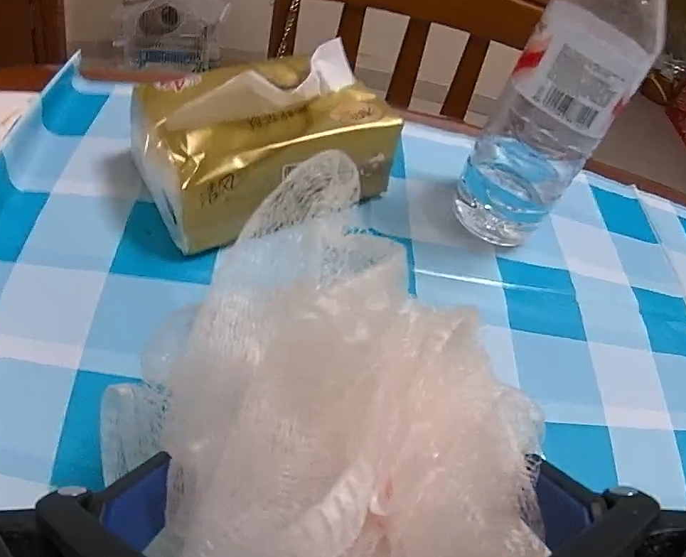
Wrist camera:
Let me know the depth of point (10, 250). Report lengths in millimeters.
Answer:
It's 250 millimeters away.
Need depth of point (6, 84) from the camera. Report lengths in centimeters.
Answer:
The camera is 33.3 centimeters from point (6, 84).
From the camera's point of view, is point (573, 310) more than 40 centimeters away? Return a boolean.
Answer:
false
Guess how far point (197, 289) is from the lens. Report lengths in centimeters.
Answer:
Roughly 26.0 centimeters.
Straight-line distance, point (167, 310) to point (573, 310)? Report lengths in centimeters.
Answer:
Roughly 23.8 centimeters in a straight line.
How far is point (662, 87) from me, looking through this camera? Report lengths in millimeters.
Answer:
2806 millimeters.
